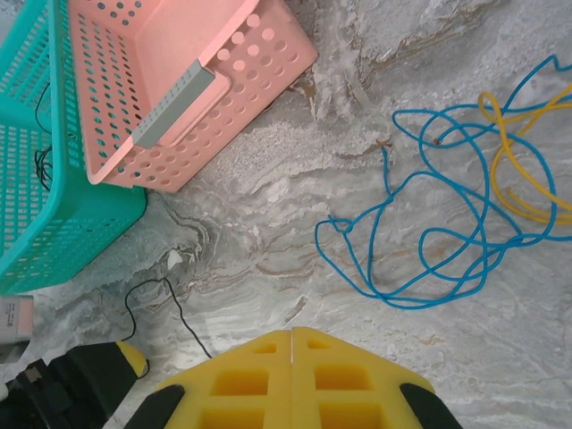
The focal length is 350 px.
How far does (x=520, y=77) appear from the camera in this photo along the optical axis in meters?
0.190

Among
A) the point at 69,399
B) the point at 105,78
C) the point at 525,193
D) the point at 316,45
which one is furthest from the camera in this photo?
the point at 105,78

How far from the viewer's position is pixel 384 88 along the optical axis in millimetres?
238

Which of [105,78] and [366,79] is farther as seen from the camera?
[105,78]

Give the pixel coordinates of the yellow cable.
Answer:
[523, 170]

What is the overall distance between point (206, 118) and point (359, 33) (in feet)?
0.438

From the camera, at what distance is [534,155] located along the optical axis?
7.05 inches

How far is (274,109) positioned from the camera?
295mm

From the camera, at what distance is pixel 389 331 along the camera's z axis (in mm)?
206

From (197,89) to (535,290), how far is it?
0.230 meters

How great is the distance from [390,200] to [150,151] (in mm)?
190

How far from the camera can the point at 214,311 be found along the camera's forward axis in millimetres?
291

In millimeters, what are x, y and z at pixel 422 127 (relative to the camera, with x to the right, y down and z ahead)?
(84, -55, 217)

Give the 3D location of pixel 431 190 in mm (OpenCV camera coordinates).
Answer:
(85, -14, 207)

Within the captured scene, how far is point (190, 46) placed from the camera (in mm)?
383

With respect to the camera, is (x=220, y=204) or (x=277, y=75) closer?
(x=277, y=75)

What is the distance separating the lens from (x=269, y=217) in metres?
0.276

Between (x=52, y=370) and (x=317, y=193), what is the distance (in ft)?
0.749
